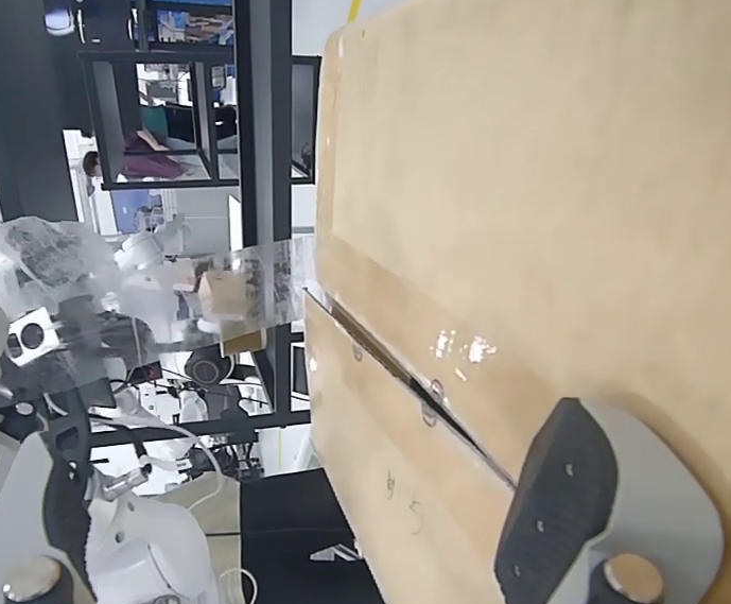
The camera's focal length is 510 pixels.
Quick one: depth of point (623, 185)?
[A] 4.4 in
[B] 2.0 in
[A]
Am I right that point (597, 109) is closer to the camera than point (414, 505), or not?
[A] Yes
[B] No
[A]
For this image, determine the depth of point (545, 206).
[A] 5.0 in
[B] 7.9 in
[A]
How far away does point (686, 175) sit from the point where this was shot?
[A] 8.3 in
[B] 3.9 in
[B]
Could you work out the distance between point (623, 185) and point (686, 175) in inches?
0.5 in.
How far does the camera sit from point (469, 103)?
[A] 11.4 in
[B] 6.2 in
[B]
